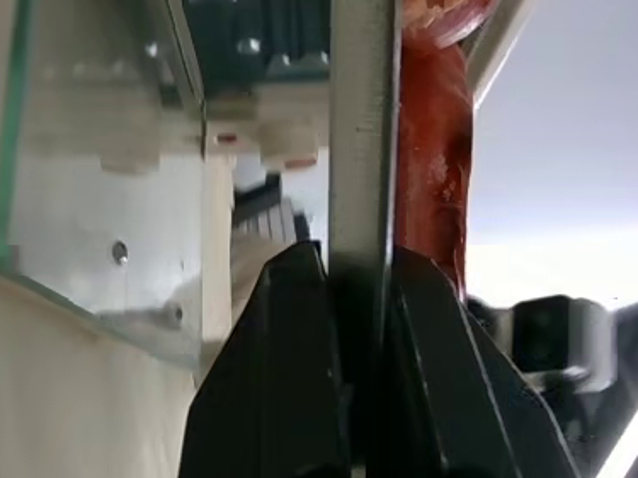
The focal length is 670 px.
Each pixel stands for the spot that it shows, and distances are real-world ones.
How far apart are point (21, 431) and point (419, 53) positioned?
13.9 cm

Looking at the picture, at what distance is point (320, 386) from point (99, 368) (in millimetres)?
187

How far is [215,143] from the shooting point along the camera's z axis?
1.429 ft

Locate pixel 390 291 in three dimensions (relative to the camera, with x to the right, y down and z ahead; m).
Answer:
(0.008, 0.006, 0.078)

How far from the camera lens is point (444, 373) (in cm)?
6.7

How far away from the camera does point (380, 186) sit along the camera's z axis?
7.9 centimetres

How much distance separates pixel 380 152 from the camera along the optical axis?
79mm

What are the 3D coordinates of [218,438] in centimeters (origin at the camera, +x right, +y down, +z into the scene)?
(-1.0, 1.9, 6.4)

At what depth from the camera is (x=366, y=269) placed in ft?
0.256

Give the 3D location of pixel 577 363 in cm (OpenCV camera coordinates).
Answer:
(11.7, 5.6, 31.0)

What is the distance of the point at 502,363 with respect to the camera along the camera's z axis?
7.1 cm

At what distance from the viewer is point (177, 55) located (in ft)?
1.201

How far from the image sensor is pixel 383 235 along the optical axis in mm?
78

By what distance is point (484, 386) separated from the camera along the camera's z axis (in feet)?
0.220
